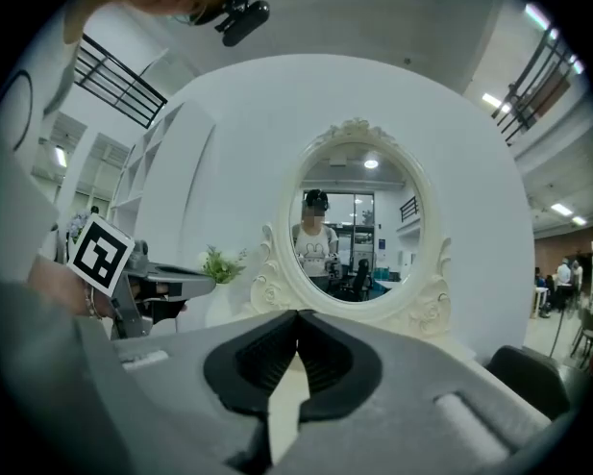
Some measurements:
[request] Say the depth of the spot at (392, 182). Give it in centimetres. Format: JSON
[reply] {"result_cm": 45.8}
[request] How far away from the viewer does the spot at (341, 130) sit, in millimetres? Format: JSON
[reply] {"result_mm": 463}
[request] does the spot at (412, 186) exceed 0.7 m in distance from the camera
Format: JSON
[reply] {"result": false}
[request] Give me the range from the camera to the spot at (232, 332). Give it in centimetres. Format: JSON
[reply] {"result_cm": 6.7}
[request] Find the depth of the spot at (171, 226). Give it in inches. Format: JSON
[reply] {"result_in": 24.9}
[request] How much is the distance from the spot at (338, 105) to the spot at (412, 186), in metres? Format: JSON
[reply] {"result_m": 0.511}
